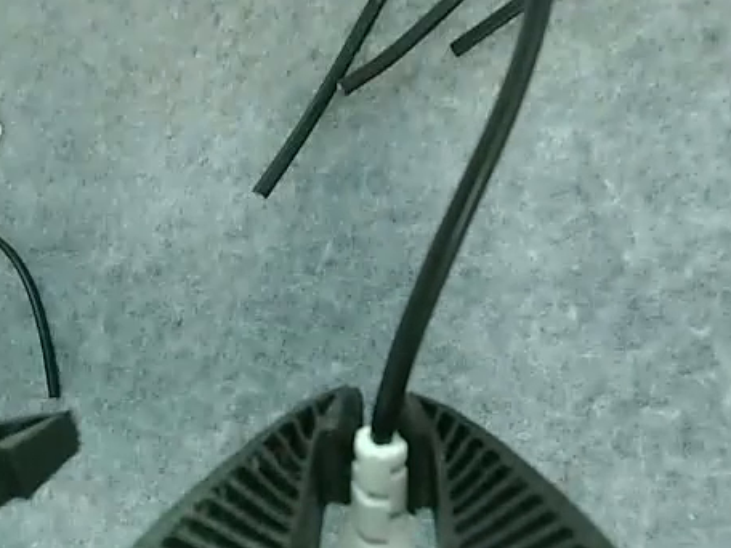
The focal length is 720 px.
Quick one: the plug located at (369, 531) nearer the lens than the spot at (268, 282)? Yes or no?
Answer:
yes
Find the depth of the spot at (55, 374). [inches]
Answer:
11.6 inches
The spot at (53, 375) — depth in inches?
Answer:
11.5 inches
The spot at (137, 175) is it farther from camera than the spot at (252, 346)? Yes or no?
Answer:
yes
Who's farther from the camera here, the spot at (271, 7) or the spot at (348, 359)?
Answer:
the spot at (271, 7)
